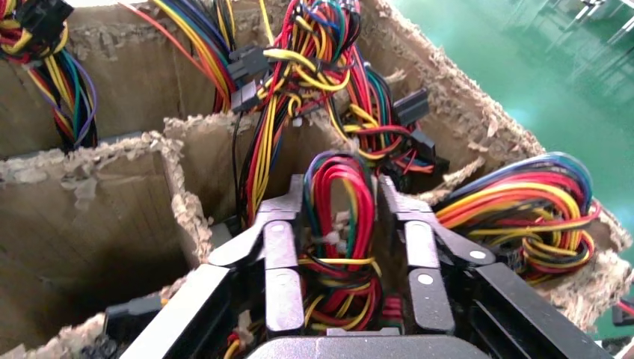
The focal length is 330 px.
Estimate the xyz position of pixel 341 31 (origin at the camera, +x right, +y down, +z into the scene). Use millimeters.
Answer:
(10, -72, 153)

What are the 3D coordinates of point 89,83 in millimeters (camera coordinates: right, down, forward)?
(-136, -59, 191)

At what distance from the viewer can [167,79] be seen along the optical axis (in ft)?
0.756

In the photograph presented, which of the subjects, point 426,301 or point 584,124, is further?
point 584,124

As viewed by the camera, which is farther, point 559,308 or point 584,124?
point 584,124

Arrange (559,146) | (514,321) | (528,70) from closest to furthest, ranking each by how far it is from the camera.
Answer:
(514,321)
(559,146)
(528,70)

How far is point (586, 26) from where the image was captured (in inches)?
111.96

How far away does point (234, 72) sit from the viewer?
6.52 inches

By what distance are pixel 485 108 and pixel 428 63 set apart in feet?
0.169

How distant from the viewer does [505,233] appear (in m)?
0.167

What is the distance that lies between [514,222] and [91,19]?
0.253m

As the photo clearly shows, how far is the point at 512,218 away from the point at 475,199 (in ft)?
0.067

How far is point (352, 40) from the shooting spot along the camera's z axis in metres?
0.165

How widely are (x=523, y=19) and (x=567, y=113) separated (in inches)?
41.47

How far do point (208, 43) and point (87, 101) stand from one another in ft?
0.265

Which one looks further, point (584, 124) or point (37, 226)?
point (584, 124)

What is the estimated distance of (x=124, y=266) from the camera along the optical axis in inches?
9.27

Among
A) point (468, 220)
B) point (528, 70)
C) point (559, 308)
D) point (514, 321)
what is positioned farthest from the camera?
point (528, 70)

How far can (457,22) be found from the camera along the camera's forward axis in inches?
92.66

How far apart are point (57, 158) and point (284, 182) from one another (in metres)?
0.132

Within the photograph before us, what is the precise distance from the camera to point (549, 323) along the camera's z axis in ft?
0.223

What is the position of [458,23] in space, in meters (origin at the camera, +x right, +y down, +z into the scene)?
(1.017, -1.164, 2.358)

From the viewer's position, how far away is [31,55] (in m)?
0.155
